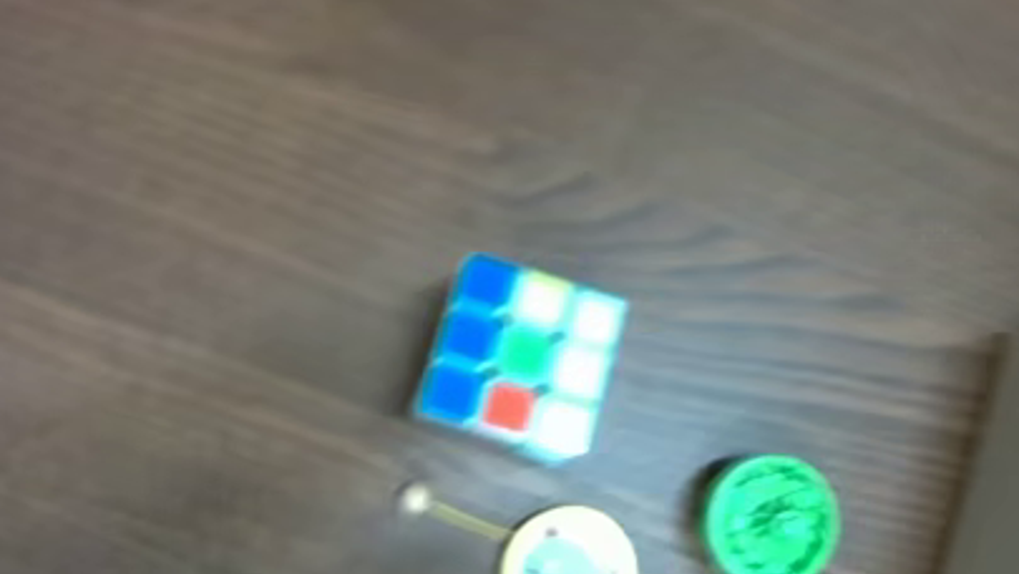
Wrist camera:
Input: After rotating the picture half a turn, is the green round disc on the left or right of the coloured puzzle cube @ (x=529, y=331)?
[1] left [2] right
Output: [1] left
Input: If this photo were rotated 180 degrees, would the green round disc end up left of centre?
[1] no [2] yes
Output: [2] yes
